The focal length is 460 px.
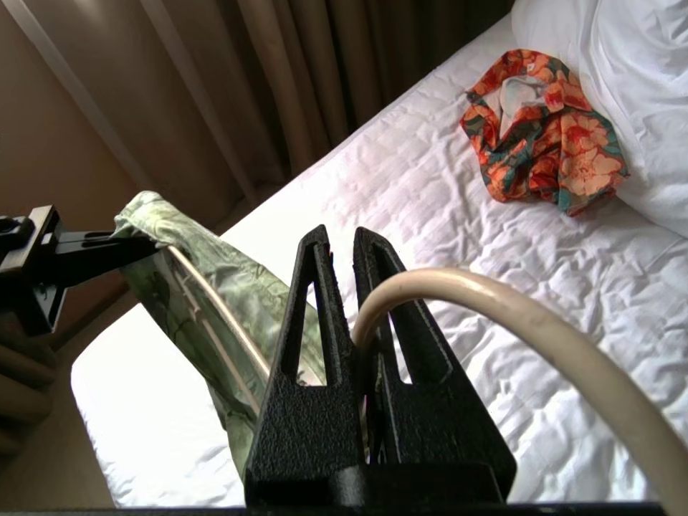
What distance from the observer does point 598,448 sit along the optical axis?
68.1 cm

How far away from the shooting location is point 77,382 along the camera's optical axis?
90.0cm

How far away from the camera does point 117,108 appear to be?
1.50 meters

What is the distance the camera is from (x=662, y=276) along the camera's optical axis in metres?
0.82

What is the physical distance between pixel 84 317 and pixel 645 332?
70.60 inches

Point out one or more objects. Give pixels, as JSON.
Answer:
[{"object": "shirt", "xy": [207, 287]}]

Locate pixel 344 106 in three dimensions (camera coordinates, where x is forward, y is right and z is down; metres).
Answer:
(1.859, -0.004, -0.613)

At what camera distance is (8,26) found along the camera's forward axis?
118.8 centimetres

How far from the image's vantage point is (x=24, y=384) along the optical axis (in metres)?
1.52

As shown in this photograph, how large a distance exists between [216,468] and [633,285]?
2.544ft

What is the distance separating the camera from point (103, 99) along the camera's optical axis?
1451 millimetres

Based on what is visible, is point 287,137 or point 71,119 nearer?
point 71,119

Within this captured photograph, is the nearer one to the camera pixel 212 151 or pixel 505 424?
pixel 505 424

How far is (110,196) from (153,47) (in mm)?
549

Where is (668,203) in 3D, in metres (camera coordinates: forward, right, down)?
(0.821, 0.552, -0.094)

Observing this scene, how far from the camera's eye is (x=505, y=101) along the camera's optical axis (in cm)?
103.6

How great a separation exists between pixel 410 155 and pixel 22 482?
1612 mm

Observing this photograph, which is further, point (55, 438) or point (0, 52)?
point (55, 438)
